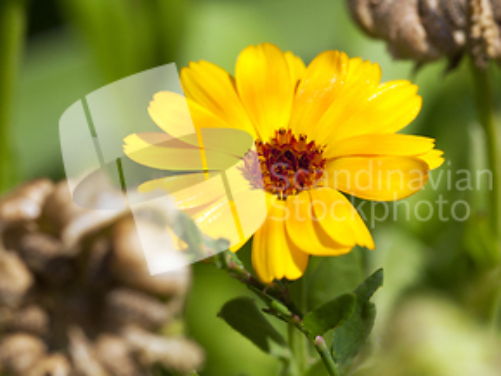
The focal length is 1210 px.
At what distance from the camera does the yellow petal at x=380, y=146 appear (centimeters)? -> Roughly 16.5 cm from the viewpoint.
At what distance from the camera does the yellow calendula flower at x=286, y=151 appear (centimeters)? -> 16.8 cm or so.
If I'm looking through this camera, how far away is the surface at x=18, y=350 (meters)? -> Roughly 0.146 m.
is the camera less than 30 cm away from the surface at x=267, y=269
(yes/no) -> Yes
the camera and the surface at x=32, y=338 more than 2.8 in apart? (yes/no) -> Yes
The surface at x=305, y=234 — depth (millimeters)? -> Roughly 157 mm from the viewpoint.
